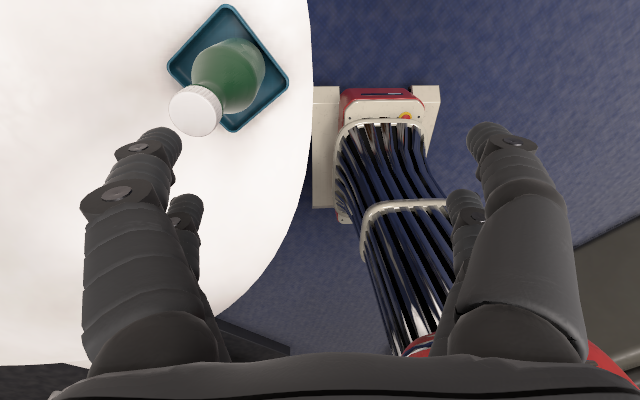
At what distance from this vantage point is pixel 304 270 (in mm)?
1673

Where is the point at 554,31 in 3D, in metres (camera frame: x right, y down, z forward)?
(0.882, -0.634, 1.003)

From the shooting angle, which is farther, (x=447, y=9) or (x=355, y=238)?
(x=355, y=238)

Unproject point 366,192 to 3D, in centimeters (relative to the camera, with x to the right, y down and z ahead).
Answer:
(13.0, -2.1, 74.3)

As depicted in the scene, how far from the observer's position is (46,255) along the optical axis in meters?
0.45

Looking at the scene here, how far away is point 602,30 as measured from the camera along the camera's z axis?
1.01m

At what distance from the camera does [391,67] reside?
1.03 m

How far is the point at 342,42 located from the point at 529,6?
26.58 inches

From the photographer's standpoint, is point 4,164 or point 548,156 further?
point 548,156

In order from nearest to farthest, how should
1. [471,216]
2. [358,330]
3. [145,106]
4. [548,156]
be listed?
1. [471,216]
2. [145,106]
3. [548,156]
4. [358,330]

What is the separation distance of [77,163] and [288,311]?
69.83 inches

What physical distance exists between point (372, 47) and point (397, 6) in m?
0.14

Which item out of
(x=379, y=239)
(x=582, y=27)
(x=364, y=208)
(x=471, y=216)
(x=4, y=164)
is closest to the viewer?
(x=471, y=216)

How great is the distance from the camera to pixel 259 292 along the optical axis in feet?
5.79

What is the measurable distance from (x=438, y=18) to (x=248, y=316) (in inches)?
78.71

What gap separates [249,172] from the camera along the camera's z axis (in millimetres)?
392

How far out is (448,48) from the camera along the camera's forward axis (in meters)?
1.01

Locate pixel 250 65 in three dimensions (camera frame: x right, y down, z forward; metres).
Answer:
(-0.060, -0.116, 0.230)

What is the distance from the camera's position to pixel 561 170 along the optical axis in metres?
1.38

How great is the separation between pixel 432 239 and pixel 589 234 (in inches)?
72.56

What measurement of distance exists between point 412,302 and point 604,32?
1.35 metres

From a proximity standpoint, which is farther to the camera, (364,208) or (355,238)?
(355,238)

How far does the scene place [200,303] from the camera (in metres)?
0.05
